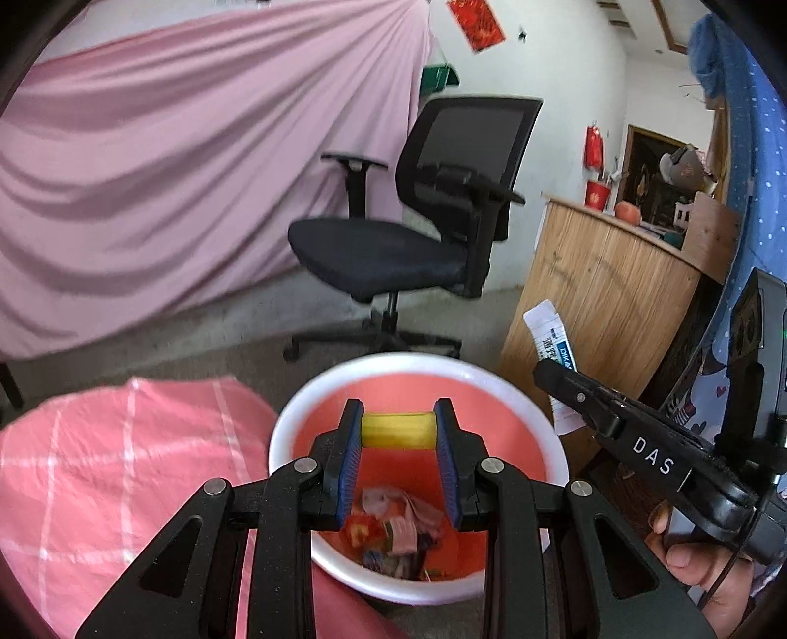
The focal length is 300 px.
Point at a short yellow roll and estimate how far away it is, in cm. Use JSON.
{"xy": [397, 430], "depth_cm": 11.0}
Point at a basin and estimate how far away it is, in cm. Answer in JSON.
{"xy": [315, 408], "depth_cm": 29.4}
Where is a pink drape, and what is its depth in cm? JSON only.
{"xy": [172, 162], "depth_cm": 58.1}
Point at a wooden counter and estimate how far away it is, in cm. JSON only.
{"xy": [605, 285], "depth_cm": 53.7}
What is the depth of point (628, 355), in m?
0.520
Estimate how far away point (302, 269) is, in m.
1.092
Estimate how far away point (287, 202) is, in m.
0.861
